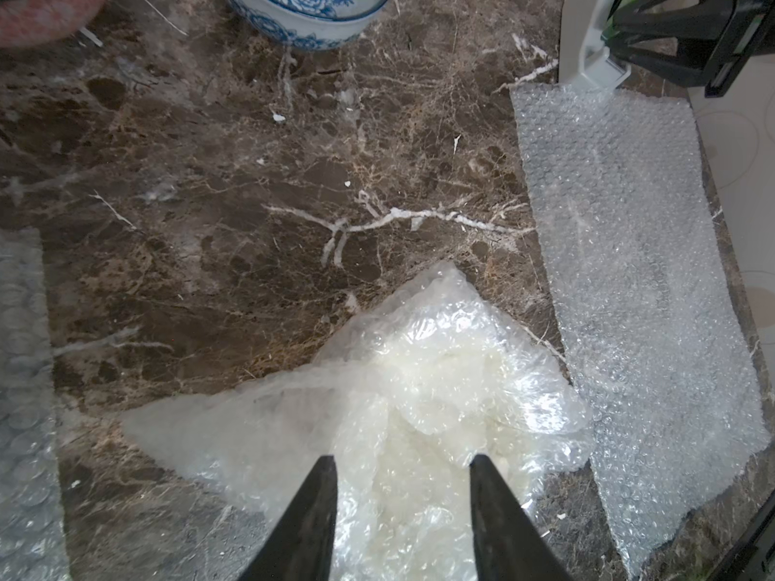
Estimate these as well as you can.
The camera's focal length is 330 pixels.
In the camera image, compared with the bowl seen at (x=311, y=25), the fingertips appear lower.
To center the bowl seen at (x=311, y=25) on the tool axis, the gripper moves 0.047 m left and 0.127 m up.
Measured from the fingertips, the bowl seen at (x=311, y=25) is 0.201 m away.
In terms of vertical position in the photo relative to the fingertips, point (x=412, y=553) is further down.
